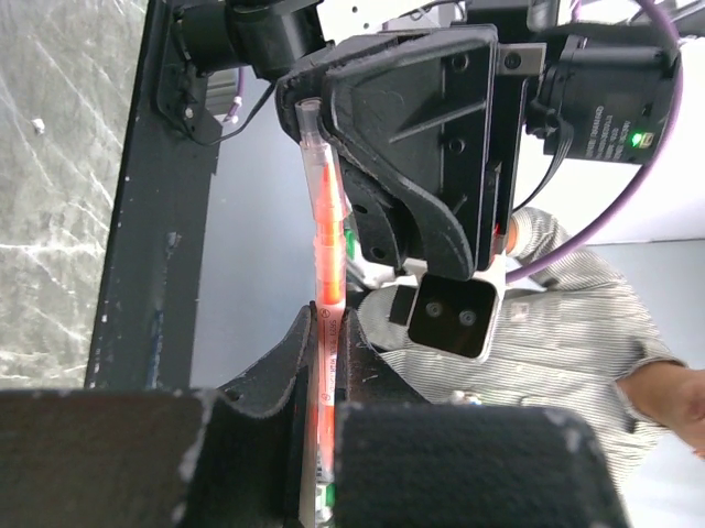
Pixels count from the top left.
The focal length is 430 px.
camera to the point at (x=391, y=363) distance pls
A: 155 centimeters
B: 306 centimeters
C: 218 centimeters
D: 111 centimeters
D
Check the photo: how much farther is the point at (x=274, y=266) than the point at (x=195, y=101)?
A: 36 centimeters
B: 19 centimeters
B
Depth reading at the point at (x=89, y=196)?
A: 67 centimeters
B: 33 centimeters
B
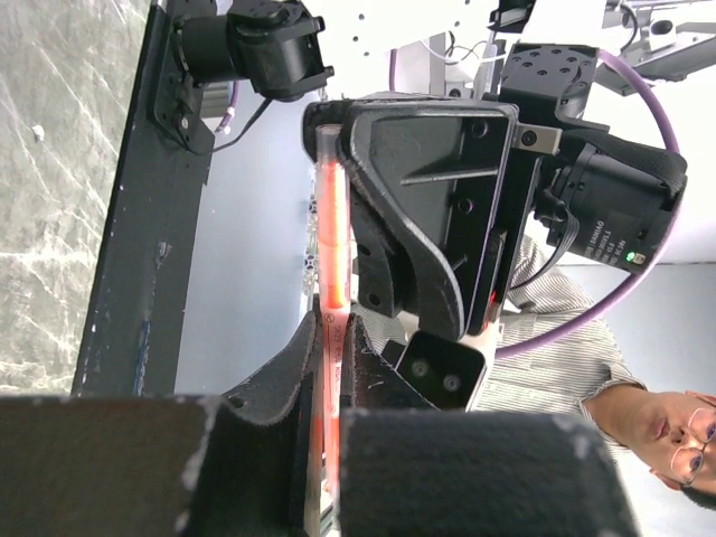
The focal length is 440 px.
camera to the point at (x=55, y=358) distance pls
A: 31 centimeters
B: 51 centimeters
A
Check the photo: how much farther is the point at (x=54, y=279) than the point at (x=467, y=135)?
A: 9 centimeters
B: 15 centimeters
B
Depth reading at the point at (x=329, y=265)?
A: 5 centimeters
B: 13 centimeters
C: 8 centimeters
B
